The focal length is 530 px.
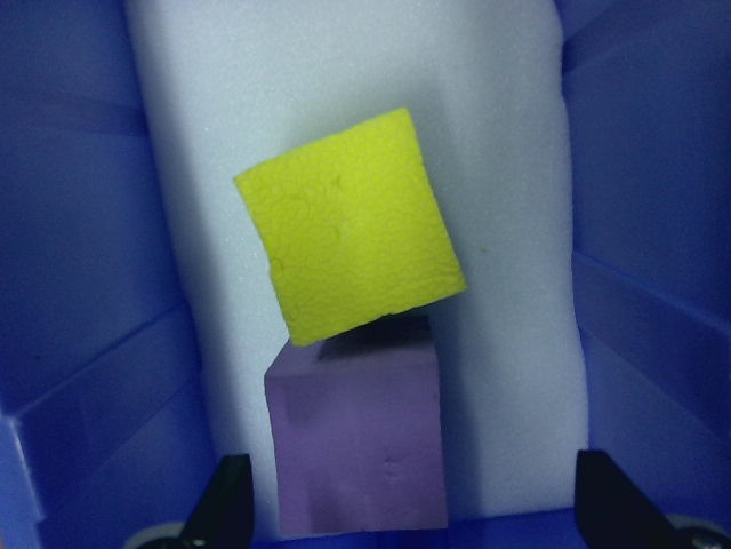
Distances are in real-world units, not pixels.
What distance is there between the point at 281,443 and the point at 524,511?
0.428 ft

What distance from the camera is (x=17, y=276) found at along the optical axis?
14.5 centimetres

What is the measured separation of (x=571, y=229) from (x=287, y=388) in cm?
13.3

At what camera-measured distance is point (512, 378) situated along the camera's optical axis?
0.231m

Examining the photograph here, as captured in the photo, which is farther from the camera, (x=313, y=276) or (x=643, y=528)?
(x=313, y=276)

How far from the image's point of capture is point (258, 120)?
217 millimetres

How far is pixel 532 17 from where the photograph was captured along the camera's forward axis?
203 millimetres

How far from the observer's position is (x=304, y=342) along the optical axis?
16.8 cm

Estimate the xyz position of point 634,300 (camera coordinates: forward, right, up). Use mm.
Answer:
(172, 86, -8)

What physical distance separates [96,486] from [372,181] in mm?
127

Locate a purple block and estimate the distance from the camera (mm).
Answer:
(356, 440), 176 mm

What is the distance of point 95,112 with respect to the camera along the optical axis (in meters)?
0.188

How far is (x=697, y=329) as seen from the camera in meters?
0.139

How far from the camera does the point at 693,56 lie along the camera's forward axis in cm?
12.7

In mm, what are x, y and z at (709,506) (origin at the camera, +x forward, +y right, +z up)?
(146, 94, -64)

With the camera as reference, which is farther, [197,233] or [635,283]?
[197,233]

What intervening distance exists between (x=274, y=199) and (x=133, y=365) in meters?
0.083

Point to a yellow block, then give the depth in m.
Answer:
[348, 240], 0.162 m

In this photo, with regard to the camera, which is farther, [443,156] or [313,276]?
[443,156]
